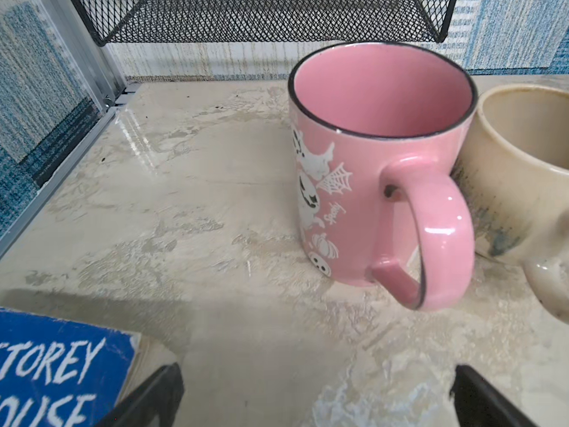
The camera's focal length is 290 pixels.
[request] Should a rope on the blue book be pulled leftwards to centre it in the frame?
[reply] No
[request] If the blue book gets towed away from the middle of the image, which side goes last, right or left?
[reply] Right
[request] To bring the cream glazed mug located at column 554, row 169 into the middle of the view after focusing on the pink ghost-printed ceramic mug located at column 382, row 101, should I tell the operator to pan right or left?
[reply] Right
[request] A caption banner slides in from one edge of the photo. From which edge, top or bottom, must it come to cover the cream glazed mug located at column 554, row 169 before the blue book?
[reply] Top
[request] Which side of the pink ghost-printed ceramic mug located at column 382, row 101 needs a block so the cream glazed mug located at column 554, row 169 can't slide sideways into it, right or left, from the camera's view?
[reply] Right
